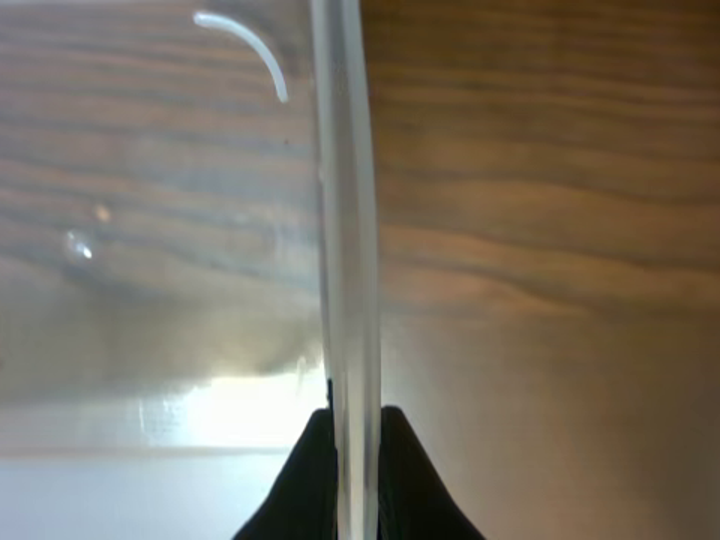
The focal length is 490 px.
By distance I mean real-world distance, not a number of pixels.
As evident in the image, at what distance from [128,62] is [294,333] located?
4.57 inches

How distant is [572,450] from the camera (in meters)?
0.219

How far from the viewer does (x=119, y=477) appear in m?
0.213

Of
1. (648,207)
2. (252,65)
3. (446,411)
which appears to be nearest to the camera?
(252,65)

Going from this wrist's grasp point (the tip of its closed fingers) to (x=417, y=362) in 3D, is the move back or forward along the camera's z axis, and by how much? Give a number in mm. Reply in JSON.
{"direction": "forward", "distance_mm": 108}

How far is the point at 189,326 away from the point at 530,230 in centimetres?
14.0

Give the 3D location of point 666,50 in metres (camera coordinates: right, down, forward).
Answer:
(0.109, -0.078, 0.173)

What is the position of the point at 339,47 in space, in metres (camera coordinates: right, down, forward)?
(-0.007, -0.077, 0.168)

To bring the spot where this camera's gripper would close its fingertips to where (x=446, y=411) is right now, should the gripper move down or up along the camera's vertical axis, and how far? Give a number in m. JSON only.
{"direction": "down", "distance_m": 0.027}

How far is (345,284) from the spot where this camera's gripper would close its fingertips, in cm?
10.2

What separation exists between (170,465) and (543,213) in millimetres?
190

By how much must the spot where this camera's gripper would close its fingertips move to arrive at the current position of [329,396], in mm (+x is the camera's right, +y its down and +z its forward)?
(-11, 19, 111)

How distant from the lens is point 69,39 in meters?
0.163

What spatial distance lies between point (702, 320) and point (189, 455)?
0.739 ft

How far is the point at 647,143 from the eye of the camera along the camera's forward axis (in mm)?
182

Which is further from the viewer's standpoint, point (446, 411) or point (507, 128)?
point (446, 411)

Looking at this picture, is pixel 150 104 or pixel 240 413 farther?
pixel 240 413

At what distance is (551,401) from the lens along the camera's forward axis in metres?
0.211

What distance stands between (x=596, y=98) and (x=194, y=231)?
0.156m

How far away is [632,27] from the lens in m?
0.170

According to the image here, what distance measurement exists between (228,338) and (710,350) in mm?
202

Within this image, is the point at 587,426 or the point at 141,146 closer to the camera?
the point at 141,146

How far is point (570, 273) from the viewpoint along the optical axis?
195mm

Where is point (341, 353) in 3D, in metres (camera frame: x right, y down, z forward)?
(-0.008, 0.034, 0.201)

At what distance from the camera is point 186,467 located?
21.3 cm

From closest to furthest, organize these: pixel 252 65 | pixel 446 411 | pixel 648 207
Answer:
1. pixel 252 65
2. pixel 648 207
3. pixel 446 411

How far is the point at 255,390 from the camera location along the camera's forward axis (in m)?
0.203
